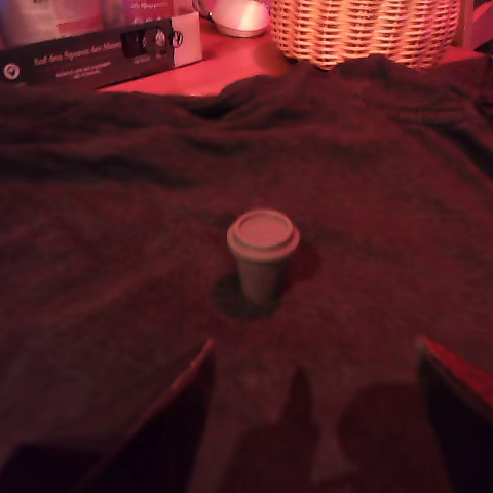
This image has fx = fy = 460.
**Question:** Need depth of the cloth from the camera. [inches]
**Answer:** 11

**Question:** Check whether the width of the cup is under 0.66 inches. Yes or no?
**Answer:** no

